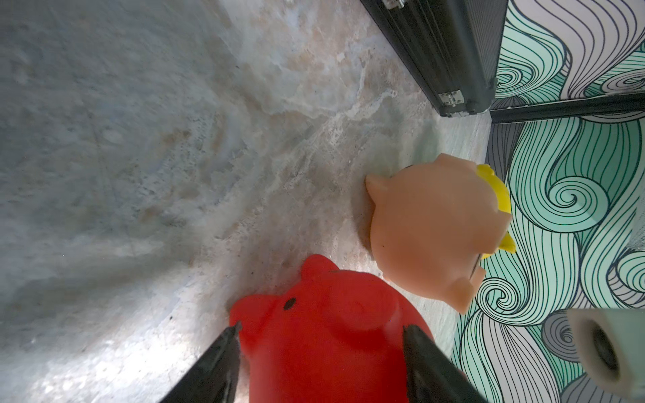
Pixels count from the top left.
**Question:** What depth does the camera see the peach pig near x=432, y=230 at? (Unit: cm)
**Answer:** 17.1 centimetres

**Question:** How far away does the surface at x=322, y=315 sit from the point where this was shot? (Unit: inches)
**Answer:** 3.7 inches

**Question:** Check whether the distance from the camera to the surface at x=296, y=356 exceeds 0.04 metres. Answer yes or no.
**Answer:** yes

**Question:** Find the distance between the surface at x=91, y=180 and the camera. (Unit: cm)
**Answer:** 9.1 centimetres

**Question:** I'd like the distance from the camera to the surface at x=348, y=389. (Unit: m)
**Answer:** 0.078 metres

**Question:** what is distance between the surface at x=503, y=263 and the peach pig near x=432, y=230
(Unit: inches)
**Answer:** 27.0 inches

